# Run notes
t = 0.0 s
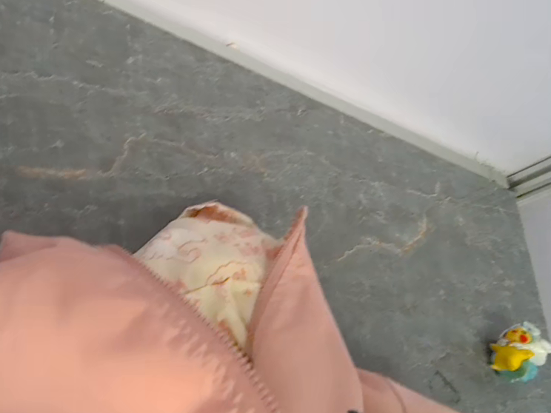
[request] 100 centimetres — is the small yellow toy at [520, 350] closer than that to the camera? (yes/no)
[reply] yes
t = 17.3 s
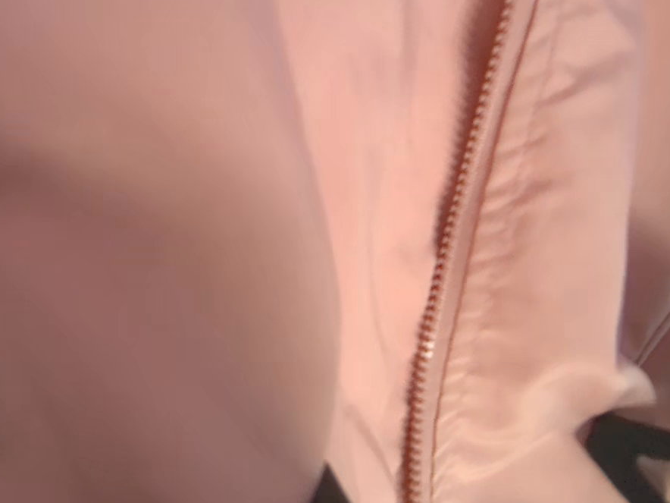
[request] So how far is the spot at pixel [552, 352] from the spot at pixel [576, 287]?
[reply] around 1.8 centimetres
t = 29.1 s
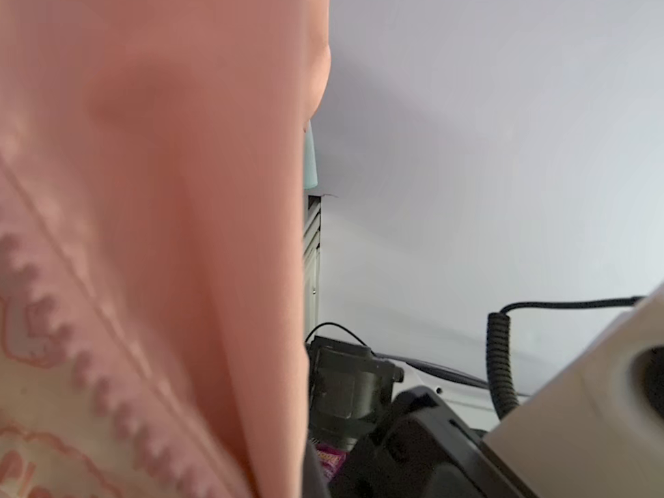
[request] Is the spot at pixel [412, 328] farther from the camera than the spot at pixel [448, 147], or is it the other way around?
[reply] the spot at pixel [412, 328]
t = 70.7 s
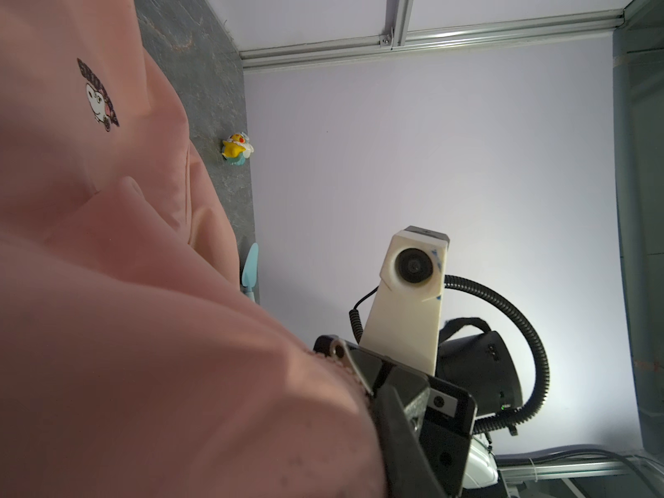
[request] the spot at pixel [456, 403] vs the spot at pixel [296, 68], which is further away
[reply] the spot at pixel [296, 68]
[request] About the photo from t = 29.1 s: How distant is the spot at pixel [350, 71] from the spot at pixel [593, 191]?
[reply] around 35.5 centimetres
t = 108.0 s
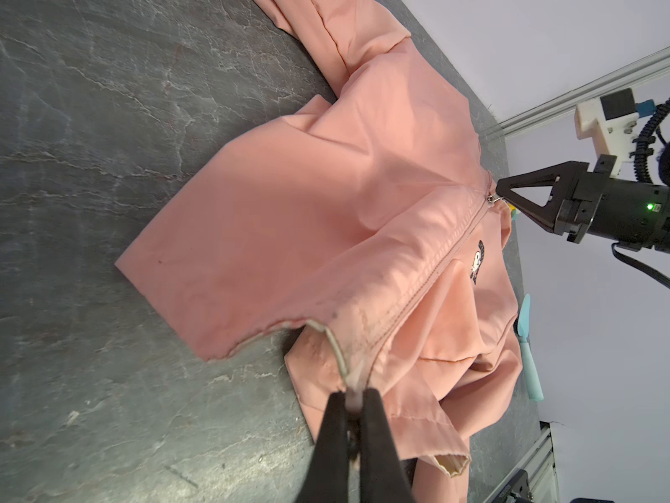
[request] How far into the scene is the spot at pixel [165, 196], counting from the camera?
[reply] around 18.6 centimetres
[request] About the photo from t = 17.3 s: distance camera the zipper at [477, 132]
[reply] around 13.6 centimetres
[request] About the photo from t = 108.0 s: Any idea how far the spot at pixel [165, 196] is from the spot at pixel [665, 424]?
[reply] around 88.3 centimetres
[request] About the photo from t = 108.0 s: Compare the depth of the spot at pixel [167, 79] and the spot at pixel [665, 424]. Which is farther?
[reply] the spot at pixel [665, 424]
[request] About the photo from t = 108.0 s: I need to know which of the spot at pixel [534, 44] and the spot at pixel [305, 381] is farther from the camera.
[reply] the spot at pixel [534, 44]
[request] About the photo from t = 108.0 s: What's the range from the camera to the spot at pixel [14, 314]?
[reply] around 13.9 centimetres
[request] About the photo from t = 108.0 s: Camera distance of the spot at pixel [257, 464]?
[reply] around 20.1 centimetres
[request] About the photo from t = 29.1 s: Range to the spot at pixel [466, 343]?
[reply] around 82.0 centimetres
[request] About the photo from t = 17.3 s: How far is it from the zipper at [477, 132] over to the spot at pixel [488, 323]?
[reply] around 4.8 centimetres
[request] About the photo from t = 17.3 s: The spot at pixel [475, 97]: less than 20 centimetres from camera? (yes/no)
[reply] yes
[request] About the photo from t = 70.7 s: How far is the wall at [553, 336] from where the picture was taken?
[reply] around 67.8 centimetres
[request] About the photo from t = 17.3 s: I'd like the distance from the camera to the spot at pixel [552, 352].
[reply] around 16.6 centimetres
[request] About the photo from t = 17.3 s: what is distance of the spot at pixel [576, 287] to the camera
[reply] around 16.4 centimetres
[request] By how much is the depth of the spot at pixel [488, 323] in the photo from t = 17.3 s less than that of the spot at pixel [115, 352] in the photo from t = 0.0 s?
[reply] 6.6 centimetres
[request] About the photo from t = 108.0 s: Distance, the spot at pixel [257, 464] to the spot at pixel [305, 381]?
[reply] around 5.8 centimetres
